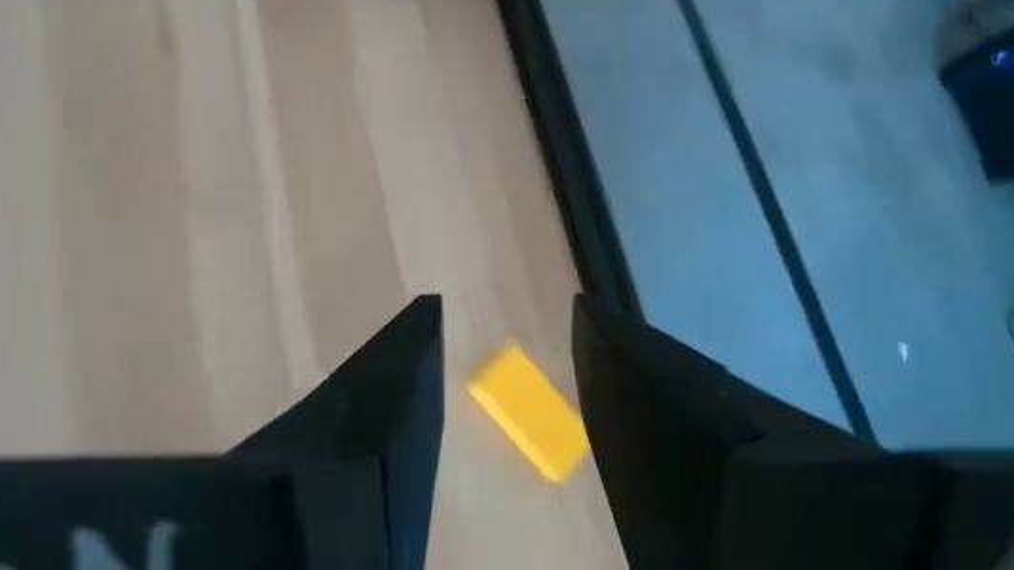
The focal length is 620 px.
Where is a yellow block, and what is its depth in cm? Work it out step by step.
Pixel: (515, 390)
Opposite edges: (488, 363), (576, 462)
Size in the image = sqrt((576 - 488)**2 + (462 - 363)**2) = 132 px
Physical size ~ 6.2 cm
Distance from the camera = focal length * physical size / size in the image = 620 * 6.2 / 132 = 29.1 cm
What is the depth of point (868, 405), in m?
1.54
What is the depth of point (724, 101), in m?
1.71
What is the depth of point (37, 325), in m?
0.24
